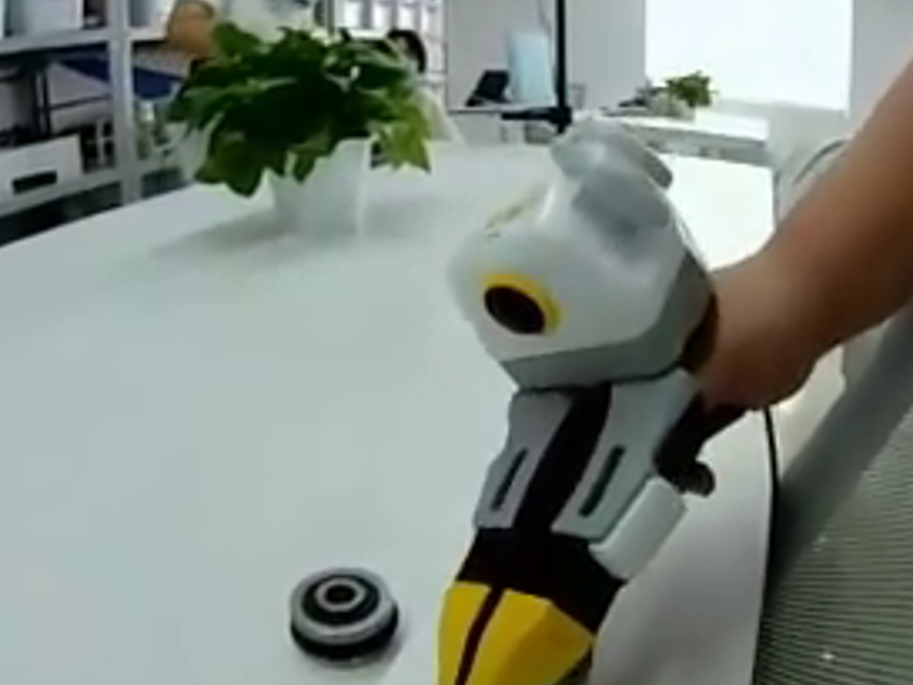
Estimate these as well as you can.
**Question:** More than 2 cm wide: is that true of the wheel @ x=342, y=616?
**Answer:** yep

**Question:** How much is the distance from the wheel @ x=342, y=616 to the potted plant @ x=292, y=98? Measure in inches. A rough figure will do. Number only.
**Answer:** 30

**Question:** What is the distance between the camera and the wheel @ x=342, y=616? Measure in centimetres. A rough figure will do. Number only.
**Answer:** 26

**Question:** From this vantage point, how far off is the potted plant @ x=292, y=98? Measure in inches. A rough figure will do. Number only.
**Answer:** 32

